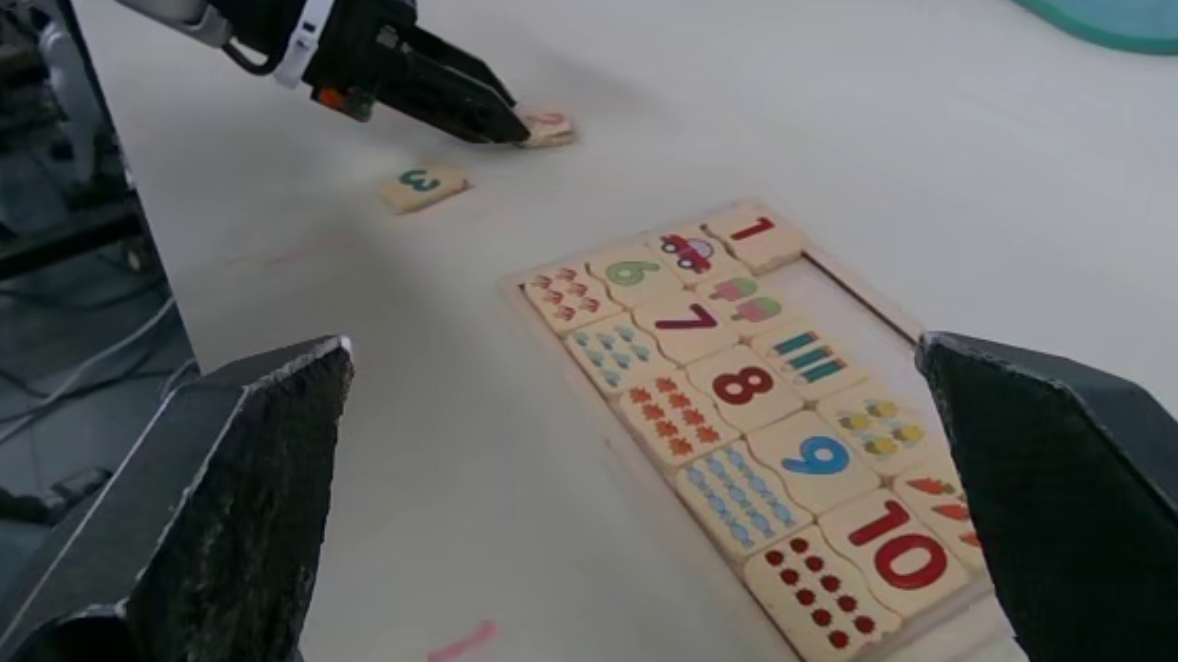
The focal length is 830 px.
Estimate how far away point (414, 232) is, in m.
0.369
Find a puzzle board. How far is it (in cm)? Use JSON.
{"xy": [740, 367], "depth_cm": 29.0}
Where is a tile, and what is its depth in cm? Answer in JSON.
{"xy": [816, 597], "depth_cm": 22.3}
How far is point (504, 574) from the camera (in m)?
0.236
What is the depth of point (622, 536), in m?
0.243
